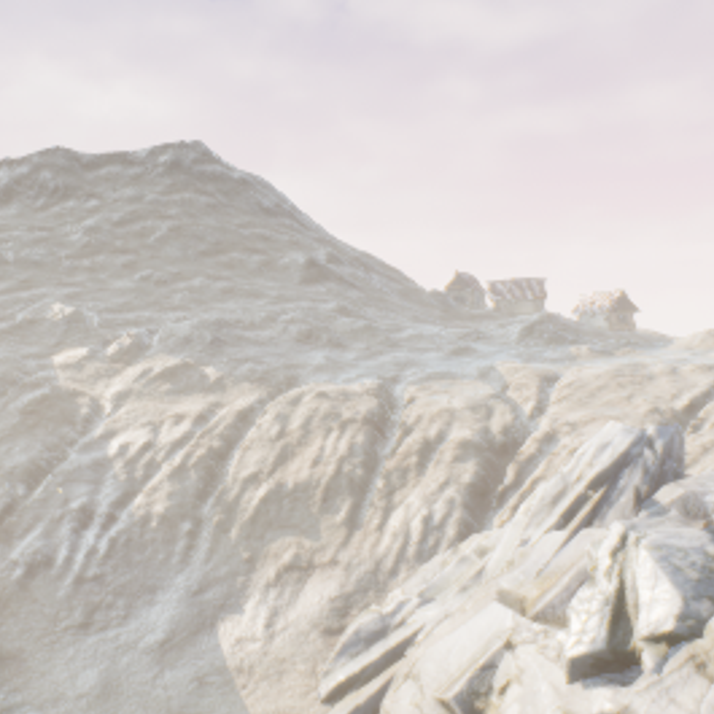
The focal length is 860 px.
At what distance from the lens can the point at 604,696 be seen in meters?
28.3

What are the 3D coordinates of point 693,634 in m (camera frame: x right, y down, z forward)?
(8.67, 7.30, 27.39)

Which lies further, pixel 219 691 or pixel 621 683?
pixel 219 691

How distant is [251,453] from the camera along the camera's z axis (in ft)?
182

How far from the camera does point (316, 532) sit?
1903 inches

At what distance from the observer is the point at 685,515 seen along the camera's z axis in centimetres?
3292

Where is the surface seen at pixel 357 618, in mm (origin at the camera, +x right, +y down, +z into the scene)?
(-545, 11456, 41490)

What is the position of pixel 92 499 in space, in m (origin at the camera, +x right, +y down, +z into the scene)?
(-15.78, 8.36, 50.16)

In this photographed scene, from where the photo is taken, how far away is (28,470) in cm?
5252

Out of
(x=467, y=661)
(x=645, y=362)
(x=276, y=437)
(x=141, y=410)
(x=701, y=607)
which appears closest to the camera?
(x=701, y=607)

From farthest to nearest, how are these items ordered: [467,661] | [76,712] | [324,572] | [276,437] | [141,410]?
[141,410] → [276,437] → [324,572] → [76,712] → [467,661]

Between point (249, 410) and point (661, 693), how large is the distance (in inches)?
1560

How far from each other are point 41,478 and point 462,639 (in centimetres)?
2942

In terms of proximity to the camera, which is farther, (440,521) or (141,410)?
(141,410)

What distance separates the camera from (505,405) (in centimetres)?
6031

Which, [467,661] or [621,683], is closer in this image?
[621,683]

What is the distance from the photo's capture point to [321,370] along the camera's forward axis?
72509 mm

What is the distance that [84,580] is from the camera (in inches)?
1735

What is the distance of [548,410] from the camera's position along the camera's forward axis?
6018cm

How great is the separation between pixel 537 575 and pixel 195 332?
1887 inches

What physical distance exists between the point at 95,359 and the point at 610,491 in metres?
48.2

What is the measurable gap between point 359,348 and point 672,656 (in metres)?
56.1

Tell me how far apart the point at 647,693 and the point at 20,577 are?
29898 mm
